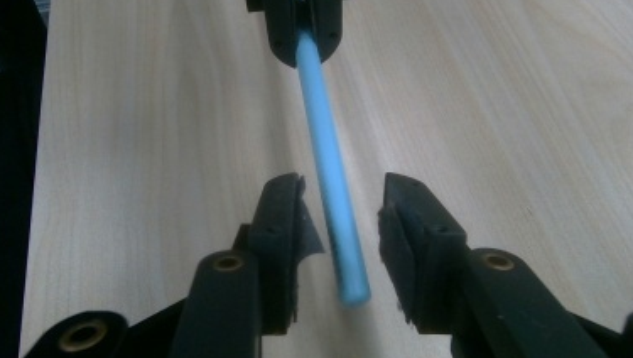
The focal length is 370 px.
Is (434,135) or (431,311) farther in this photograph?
(434,135)

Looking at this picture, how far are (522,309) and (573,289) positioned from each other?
0.100m

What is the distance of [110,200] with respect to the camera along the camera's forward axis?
14.7 centimetres

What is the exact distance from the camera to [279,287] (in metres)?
0.072

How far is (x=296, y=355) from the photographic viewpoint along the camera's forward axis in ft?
0.404

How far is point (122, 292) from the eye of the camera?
0.433 feet

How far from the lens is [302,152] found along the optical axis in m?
0.155

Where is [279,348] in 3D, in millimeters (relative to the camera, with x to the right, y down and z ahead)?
(-13, 58, 124)

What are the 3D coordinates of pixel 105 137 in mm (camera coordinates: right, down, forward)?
(-93, -18, 159)

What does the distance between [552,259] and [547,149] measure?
4.7cm

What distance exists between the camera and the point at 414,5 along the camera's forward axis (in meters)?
0.190

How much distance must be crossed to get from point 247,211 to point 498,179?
0.102 m

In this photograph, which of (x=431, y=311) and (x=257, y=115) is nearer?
(x=431, y=311)

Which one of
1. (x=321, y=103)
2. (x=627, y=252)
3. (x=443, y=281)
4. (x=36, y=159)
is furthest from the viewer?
(x=36, y=159)

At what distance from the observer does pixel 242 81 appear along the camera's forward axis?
0.560ft

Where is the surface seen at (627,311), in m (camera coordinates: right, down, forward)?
(0.107, 0.046, 0.128)

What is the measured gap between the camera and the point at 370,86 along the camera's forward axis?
169 millimetres

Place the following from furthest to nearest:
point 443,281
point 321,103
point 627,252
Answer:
point 627,252, point 321,103, point 443,281

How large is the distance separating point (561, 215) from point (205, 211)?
139 millimetres

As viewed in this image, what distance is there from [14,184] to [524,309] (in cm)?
19.5

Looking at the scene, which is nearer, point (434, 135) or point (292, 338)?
point (292, 338)

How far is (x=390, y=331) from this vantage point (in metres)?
0.126

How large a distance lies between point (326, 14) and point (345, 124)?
5.4 centimetres
